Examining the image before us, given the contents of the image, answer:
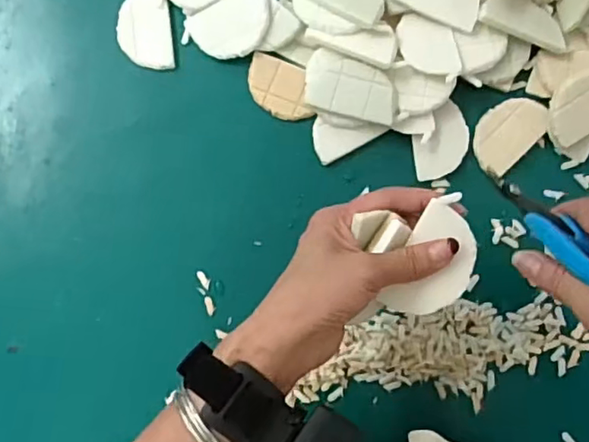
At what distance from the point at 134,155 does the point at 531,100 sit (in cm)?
31.6

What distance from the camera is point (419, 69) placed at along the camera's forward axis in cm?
44.2

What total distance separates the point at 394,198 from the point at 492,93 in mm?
164

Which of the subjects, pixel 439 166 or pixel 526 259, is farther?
pixel 439 166

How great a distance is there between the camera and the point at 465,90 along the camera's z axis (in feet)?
1.500

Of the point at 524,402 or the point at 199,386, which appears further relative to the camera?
the point at 524,402

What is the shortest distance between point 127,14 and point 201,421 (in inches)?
13.28

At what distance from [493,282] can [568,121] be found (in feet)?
0.436

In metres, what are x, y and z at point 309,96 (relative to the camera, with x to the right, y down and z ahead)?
(0.012, -0.096, 0.454)

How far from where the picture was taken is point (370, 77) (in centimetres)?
44.2

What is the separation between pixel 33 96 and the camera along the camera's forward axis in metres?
0.490

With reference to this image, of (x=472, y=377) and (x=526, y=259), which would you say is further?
(x=472, y=377)

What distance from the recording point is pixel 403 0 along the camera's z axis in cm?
45.0

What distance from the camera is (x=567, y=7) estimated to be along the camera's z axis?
0.440m

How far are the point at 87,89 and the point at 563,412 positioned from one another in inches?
17.61

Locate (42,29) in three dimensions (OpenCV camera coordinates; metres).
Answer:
(-0.203, -0.155, 0.496)

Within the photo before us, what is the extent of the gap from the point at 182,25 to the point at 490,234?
29.6 cm

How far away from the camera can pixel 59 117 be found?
0.489 m

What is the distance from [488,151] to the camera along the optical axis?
44.8 centimetres

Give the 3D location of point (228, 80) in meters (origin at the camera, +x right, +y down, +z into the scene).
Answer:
(-0.052, -0.113, 0.479)

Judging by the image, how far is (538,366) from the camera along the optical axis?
432 mm
